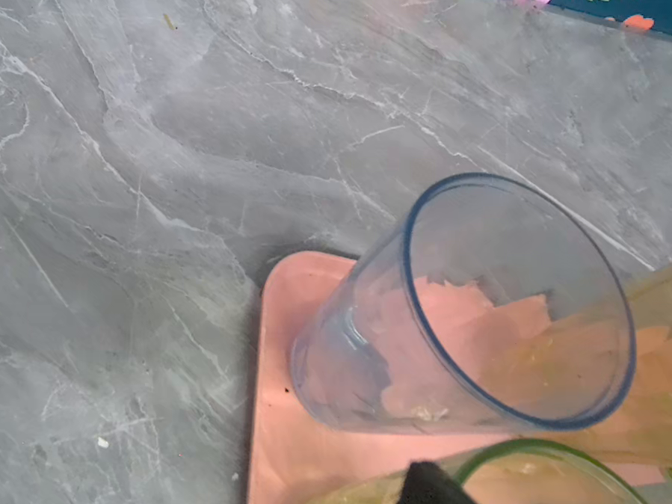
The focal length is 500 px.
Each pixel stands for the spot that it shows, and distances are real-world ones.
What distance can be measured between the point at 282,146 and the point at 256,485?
0.203 metres

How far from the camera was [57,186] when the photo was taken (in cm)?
27.3

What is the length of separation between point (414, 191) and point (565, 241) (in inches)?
7.05

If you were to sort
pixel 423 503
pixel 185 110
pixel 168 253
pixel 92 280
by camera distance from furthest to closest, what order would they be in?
1. pixel 185 110
2. pixel 168 253
3. pixel 92 280
4. pixel 423 503

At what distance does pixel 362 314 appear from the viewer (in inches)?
8.07

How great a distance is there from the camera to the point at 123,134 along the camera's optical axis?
1.001 ft

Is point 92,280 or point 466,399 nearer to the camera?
point 466,399

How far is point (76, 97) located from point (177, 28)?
100 mm

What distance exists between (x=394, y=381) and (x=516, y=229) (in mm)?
77

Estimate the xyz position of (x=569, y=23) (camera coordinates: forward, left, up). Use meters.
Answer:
(0.557, -0.216, 0.211)

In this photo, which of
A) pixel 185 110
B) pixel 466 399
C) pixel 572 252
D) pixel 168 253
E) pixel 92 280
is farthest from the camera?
pixel 185 110

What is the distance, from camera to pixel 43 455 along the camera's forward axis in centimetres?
22.6

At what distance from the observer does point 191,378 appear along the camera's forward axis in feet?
0.892

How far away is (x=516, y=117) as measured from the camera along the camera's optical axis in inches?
18.51

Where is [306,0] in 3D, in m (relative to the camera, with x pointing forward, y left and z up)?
(0.426, 0.026, 0.202)

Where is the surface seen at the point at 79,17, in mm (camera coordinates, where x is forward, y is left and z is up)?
(322, 185, 161)

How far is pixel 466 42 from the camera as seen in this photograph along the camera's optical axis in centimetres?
48.6

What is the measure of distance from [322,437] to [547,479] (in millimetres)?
136

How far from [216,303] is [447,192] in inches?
5.94

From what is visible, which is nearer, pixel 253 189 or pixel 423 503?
pixel 423 503

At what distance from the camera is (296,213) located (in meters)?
0.342

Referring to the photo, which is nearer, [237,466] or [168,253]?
[237,466]

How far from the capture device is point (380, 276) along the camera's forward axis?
0.192 metres
